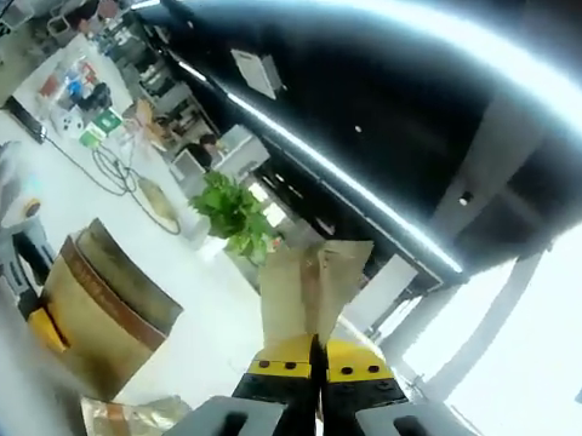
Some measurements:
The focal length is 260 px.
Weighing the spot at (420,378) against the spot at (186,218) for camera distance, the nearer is the spot at (186,218).
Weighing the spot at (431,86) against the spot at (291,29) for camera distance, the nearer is the spot at (431,86).
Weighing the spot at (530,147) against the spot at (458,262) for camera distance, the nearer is the spot at (530,147).
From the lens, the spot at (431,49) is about 1.61 meters away.
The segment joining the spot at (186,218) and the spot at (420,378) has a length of 2.83 meters.
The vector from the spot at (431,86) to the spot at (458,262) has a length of 3.30 meters.
